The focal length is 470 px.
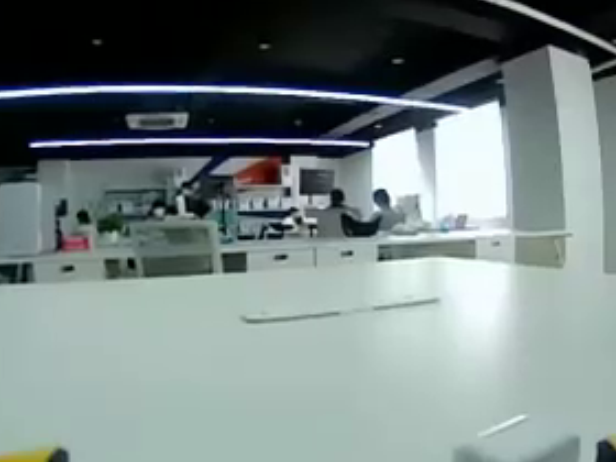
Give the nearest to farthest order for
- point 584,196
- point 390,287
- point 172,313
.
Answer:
point 172,313 → point 390,287 → point 584,196

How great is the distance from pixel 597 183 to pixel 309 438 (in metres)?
5.129

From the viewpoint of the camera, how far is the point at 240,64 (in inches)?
185.97

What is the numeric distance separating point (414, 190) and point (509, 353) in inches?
233.17

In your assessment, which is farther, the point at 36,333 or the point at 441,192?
the point at 441,192

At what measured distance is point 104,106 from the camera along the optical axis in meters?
5.239

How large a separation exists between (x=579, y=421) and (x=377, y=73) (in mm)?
5373

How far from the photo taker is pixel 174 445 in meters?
0.246

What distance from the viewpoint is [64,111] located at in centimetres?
519.6

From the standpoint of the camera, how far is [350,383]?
348mm

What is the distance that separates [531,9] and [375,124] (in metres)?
2.881

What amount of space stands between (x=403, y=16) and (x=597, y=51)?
244.9 centimetres

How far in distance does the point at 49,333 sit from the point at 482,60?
17.467 ft

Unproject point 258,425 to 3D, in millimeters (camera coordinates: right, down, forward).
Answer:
(-32, 124, 276)

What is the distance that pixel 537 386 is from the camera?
29.9 centimetres

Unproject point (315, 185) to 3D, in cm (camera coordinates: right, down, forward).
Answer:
(9.5, -56.7, 581.4)

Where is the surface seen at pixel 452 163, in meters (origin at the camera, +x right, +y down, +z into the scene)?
(1.947, -0.916, 6.029)

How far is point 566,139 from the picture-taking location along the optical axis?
4.148m

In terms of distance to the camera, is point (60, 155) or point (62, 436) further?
point (60, 155)

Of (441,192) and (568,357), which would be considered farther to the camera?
(441,192)

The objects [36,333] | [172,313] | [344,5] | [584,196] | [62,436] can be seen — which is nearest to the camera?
[62,436]

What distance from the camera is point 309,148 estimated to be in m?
5.954

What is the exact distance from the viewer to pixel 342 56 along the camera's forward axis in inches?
184.62
